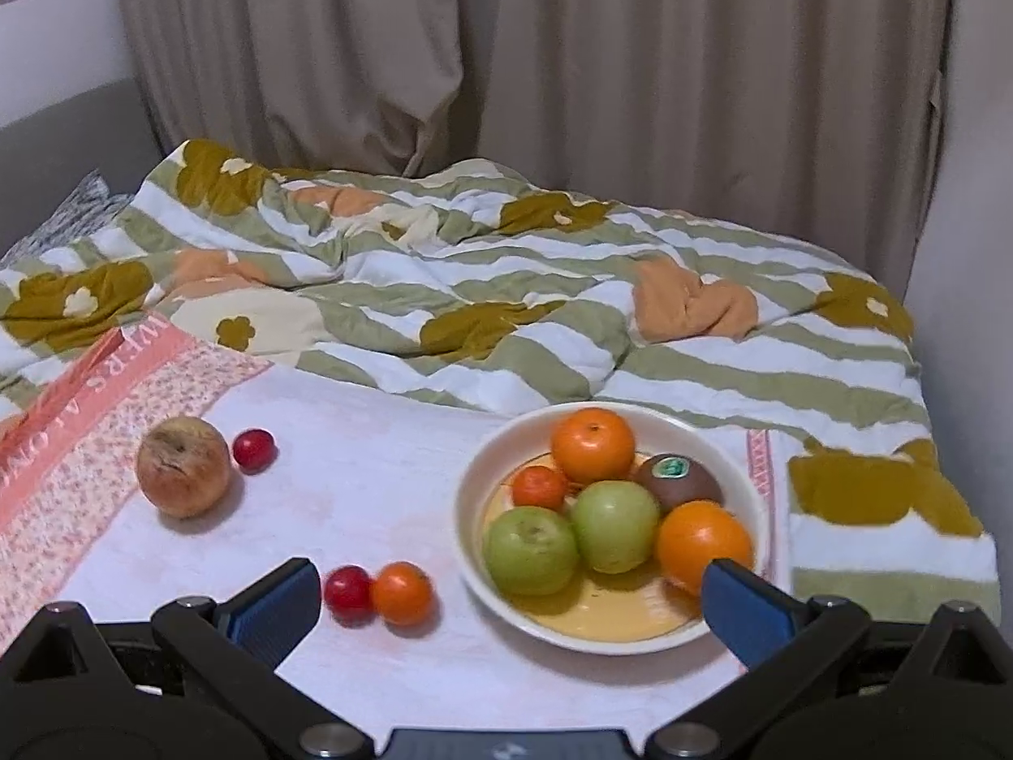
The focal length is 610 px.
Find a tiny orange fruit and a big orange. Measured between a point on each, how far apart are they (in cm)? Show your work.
Tiny orange fruit: pixel (403, 590), depth ≈ 32.5 cm
Big orange: pixel (696, 536), depth ≈ 31.4 cm
Difference across the image ≈ 16.3 cm
Depth difference = 32.5 - 31.4 = 1.1 cm
Total distance = √(difference across the image² + depth difference²) = √(16.3² + 1.1²) = 16.3 cm
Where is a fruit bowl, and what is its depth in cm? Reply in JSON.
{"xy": [632, 612], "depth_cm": 34.0}
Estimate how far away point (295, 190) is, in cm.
114.1
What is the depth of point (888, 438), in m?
0.689
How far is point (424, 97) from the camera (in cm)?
124.0
